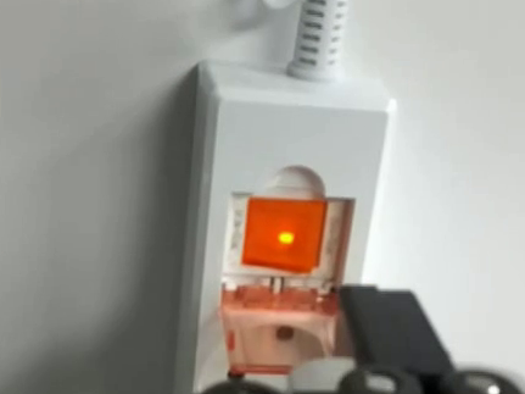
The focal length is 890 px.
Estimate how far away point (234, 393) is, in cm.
12.1
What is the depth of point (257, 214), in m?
0.237
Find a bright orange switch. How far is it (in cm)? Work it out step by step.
Location: (283, 233)
Edge pixels: (244, 229), (322, 238)
Size in the image = sqrt((322 - 244)^2 + (238 - 229)^2) = 79 px
Physical size ≈ 2.1 cm
Depth = focal length * physical size / size in the image = 890 * 2.1 / 79 = 23.7 cm
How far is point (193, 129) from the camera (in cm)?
26.1
